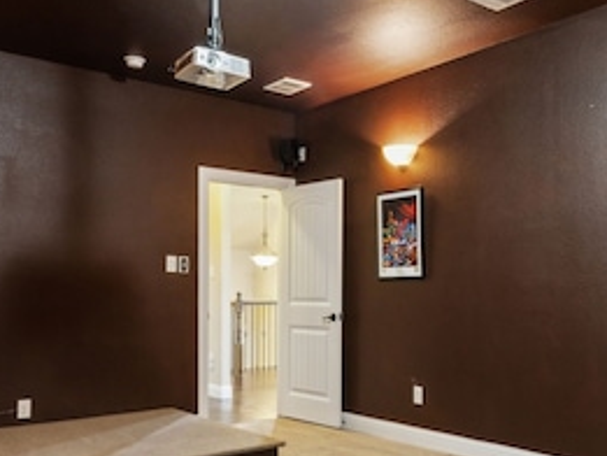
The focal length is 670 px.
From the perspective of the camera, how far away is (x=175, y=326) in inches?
216

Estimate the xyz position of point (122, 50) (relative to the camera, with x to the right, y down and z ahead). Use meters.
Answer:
(-1.21, -1.19, 4.76)

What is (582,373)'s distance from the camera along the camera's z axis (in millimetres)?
3861

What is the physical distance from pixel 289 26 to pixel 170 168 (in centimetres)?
186

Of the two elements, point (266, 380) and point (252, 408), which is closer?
point (252, 408)

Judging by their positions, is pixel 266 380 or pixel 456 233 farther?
pixel 266 380

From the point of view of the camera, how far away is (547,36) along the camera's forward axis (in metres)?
4.23

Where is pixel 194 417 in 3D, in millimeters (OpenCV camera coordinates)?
(-807, 1435, 4987)

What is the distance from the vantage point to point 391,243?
17.3ft

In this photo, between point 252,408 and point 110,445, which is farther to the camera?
point 252,408

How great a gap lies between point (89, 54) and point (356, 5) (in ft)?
6.67

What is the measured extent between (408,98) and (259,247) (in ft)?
18.3

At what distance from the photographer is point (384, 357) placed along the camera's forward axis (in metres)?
5.27

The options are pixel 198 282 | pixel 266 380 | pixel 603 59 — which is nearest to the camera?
pixel 603 59

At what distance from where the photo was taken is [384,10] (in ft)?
13.0

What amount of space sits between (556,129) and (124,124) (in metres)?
3.24

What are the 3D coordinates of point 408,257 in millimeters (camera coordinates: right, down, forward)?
(823, 236, 5113)

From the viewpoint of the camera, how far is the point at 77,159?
519 cm

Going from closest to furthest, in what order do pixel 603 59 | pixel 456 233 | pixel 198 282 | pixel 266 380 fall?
pixel 603 59, pixel 456 233, pixel 198 282, pixel 266 380

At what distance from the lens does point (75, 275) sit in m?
5.09

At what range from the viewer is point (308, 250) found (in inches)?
237

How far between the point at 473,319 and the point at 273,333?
588 cm

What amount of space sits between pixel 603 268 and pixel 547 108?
1.10 meters
